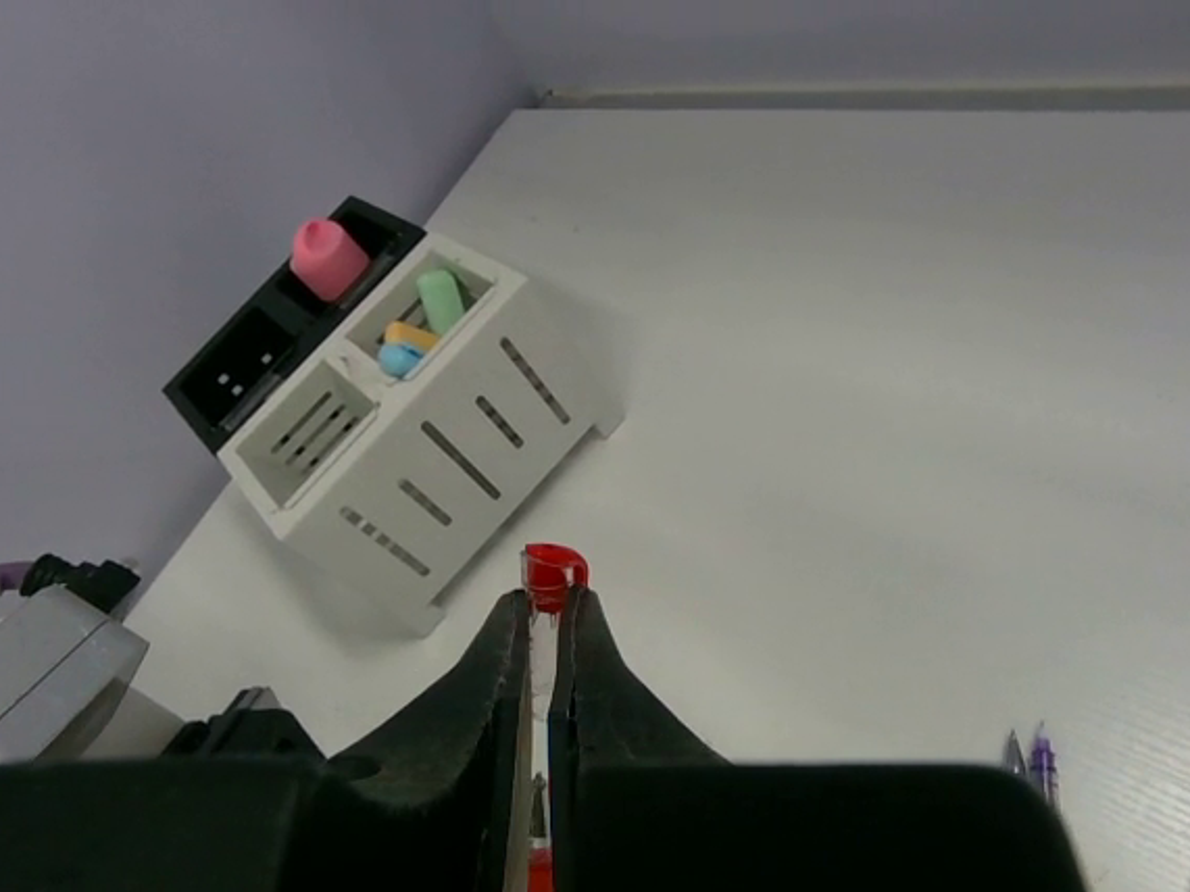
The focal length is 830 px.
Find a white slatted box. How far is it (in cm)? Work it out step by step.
Location: (380, 474)
Endpoints: (310, 557), (542, 304)
Apparent span = sqrt((542 - 310)**2 + (557 - 304)**2) = 343 px
Real span ~ 18.3 cm
Distance from the camera = focal length * real span / apparent span = 830 * 18.3 / 343 = 44.3 cm
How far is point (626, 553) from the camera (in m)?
0.475
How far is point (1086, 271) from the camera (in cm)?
43.8
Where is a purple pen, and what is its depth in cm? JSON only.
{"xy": [1043, 751], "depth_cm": 32.7}
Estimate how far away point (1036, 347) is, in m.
0.428
